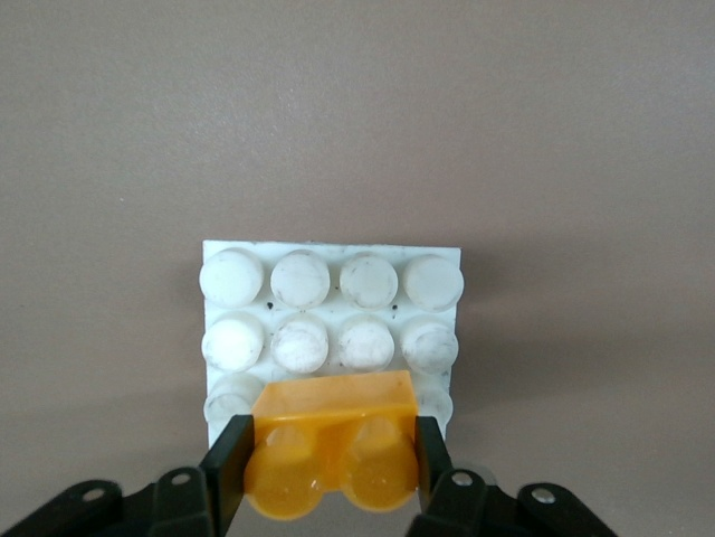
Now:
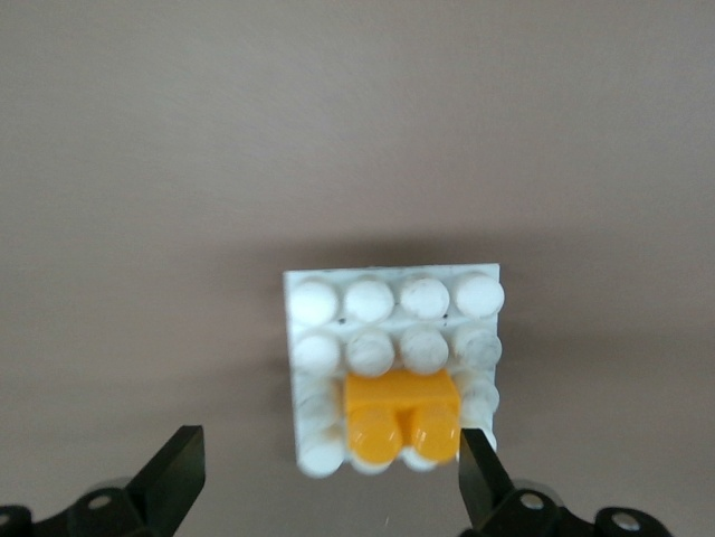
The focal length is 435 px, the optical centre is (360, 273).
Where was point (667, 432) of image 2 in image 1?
[651, 432]
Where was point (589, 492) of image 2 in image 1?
hidden
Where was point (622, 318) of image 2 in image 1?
[588, 303]
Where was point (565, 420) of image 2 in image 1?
[533, 426]
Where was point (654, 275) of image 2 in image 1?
[620, 251]
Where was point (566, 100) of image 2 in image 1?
[501, 48]
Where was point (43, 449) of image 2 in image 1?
out of view
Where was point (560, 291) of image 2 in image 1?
[513, 275]
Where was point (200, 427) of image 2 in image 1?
on the gripper
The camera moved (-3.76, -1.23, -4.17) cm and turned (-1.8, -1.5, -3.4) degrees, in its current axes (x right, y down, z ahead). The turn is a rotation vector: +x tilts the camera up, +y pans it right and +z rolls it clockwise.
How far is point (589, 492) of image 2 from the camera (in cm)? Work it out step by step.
Match in image 1: hidden, so can't triangulate
Depth by eye ≈ 30.7 cm
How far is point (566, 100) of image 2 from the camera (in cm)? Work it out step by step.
Match in image 1: (501, 48)
Lens distortion: small
Corrected for the turn = (501, 48) rotated by (1.8, 1.5, 3.4) degrees = (530, 38)
Shift in y = 38 - 100 = -62 px
Pixels from centre = 38 - 273 = -235 px
Depth = (focal length · move down - pixels from centre · move ahead) / shift = (435 · (-1.23) - (-235) · (-4.17)) / (-62) = (-535.05 - 979.95) / (-62) = -1515 / (-62) = 24.4 cm
